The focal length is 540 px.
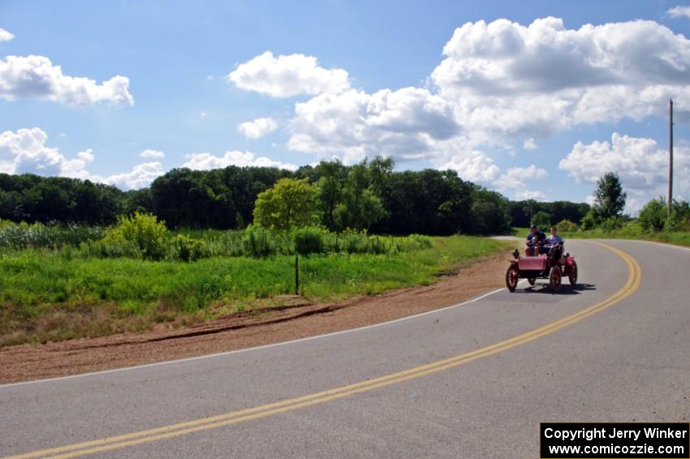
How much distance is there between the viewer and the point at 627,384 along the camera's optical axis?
6.60m

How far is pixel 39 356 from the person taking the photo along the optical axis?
10.3 metres

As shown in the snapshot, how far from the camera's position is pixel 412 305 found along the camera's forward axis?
15.1 m

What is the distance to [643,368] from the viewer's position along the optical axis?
7.32 m

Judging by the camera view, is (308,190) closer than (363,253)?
No

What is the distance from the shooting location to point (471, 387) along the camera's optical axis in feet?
21.7

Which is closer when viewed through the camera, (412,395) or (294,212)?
(412,395)

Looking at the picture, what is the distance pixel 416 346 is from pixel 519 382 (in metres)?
2.53

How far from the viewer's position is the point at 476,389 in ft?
21.3

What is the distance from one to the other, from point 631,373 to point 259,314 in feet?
31.3

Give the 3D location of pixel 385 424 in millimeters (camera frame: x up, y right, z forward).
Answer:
(-1945, 409, 5410)

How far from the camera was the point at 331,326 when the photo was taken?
39.8 ft

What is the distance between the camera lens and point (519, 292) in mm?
15633

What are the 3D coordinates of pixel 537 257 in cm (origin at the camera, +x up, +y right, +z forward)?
(-83, 563, 1583)

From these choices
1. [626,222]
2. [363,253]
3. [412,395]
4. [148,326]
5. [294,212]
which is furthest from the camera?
[294,212]

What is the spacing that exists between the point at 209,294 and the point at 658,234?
38432mm

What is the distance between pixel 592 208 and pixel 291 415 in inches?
2754

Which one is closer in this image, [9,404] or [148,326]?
[9,404]

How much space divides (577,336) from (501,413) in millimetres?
4439

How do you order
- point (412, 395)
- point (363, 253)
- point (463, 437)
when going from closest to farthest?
point (463, 437), point (412, 395), point (363, 253)

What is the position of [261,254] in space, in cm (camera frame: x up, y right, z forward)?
(-116, -385, 2508)

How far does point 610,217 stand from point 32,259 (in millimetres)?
63154

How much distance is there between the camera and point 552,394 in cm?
628
